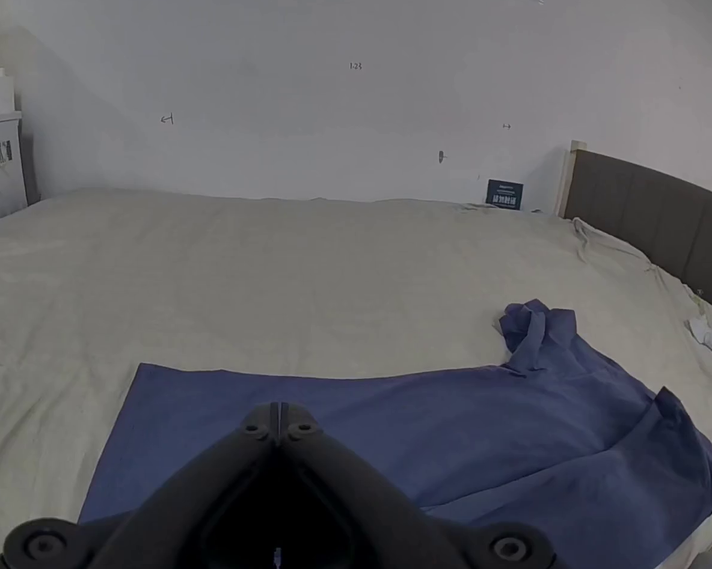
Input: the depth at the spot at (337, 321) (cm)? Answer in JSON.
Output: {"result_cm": 46.0}
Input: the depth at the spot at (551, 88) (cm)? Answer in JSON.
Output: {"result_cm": 111.3}
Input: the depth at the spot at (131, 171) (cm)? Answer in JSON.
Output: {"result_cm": 98.7}
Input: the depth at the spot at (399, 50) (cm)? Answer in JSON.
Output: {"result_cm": 97.8}
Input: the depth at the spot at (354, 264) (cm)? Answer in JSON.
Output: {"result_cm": 63.3}
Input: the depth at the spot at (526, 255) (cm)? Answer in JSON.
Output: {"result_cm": 80.1}
